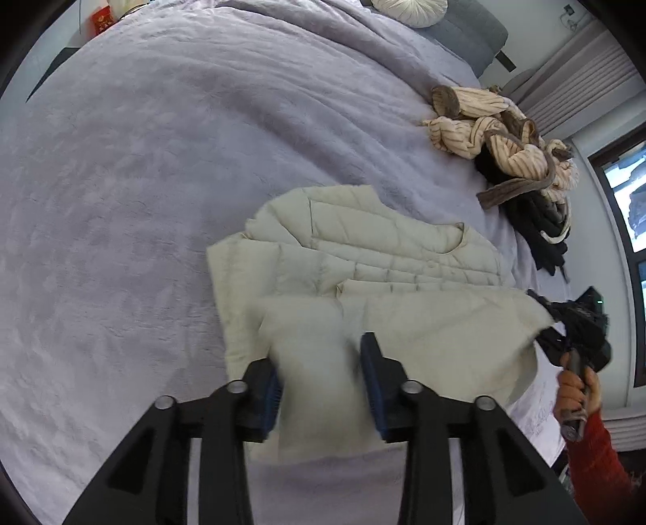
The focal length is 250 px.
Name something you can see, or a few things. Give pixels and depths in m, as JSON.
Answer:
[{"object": "lilac bed", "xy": [161, 162], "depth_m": 0.221}, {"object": "cream quilted puffer jacket", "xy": [363, 259], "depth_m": 0.260}]

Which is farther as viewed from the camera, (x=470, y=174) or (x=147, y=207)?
(x=470, y=174)

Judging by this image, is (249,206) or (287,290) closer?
(287,290)

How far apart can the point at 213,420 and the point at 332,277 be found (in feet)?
0.580

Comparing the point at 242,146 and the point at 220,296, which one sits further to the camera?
the point at 242,146

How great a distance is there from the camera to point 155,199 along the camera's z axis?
210 mm

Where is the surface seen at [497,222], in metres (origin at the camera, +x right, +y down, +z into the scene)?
(0.375, -0.114, 0.438)

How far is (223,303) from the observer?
188 millimetres

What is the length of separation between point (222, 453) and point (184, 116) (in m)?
0.364

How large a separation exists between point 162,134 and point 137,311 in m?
0.220

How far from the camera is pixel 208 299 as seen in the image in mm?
210

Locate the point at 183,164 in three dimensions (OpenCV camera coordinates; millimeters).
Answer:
(-161, -125, 232)

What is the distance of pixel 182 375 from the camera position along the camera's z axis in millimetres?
182

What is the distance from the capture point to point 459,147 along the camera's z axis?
0.408 metres

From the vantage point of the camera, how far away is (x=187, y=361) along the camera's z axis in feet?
0.616

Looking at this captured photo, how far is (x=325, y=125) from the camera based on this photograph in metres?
0.311

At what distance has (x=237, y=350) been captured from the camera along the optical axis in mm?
185

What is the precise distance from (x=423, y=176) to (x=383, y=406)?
1.377 feet
